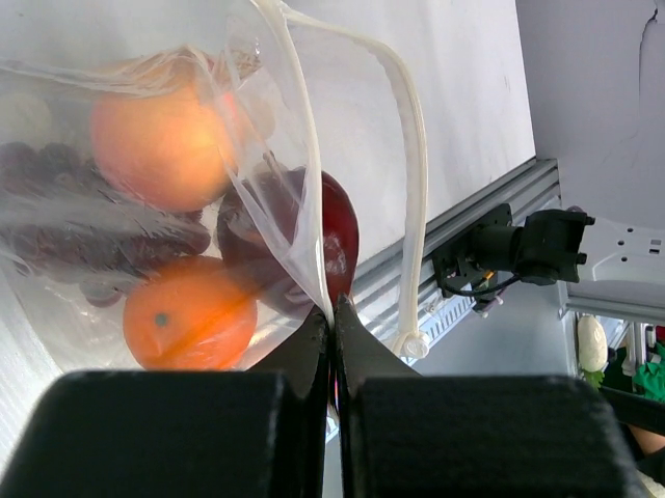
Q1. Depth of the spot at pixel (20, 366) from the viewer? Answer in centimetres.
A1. 25.4 centimetres.

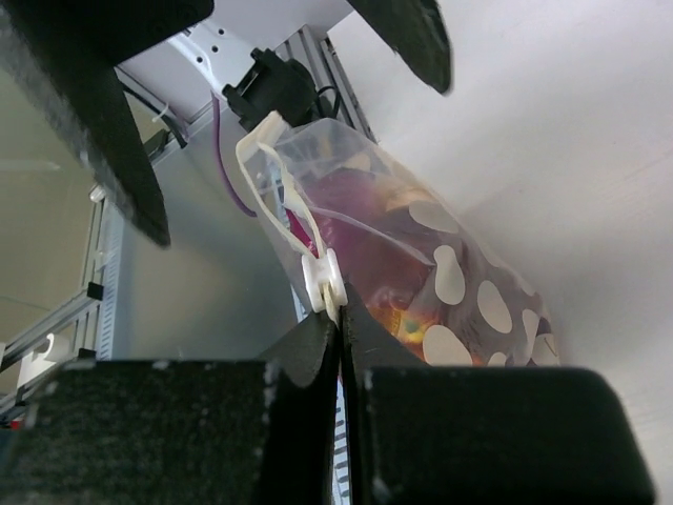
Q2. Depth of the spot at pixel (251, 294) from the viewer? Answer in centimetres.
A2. 51.1 centimetres.

